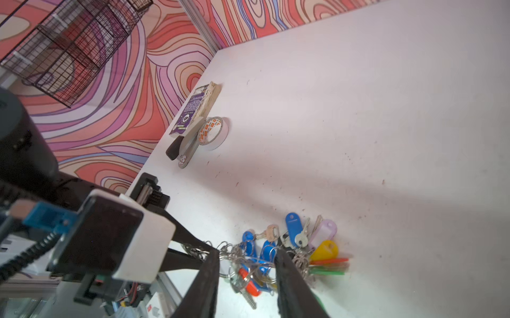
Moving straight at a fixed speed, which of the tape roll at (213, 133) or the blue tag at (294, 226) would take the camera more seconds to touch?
the tape roll
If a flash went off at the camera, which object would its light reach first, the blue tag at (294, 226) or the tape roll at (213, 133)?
the blue tag
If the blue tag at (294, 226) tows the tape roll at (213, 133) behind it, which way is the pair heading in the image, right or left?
right
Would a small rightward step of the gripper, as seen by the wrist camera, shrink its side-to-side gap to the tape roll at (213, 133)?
no
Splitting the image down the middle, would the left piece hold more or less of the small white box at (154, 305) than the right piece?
more
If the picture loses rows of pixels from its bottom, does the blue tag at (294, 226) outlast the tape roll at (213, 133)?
no
